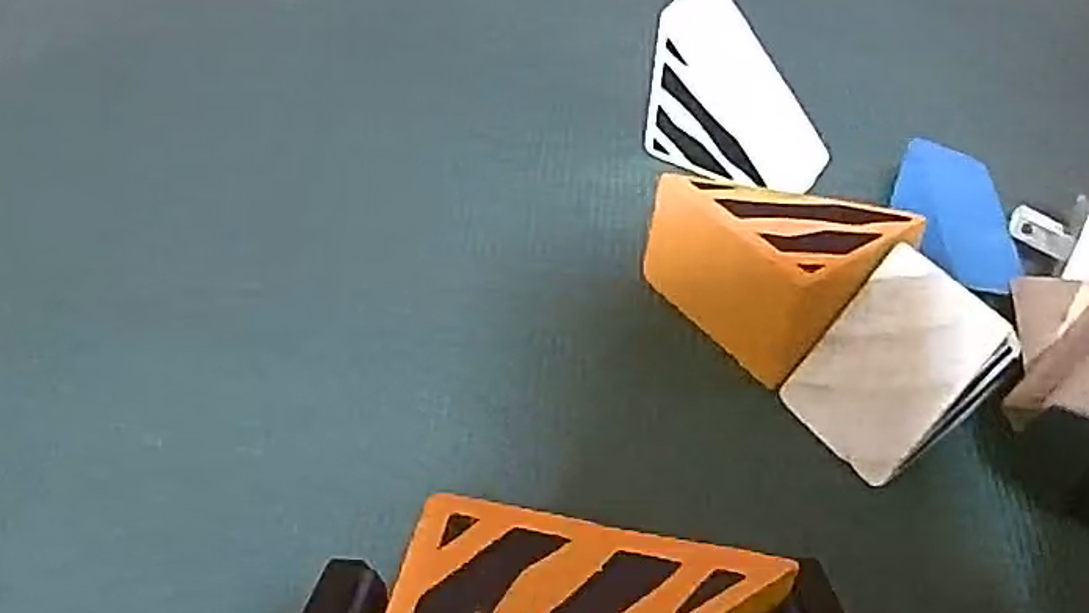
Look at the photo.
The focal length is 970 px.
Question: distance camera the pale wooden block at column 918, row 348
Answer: I'd estimate 18 cm.

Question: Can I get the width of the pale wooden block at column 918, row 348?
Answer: Just about 4 cm.

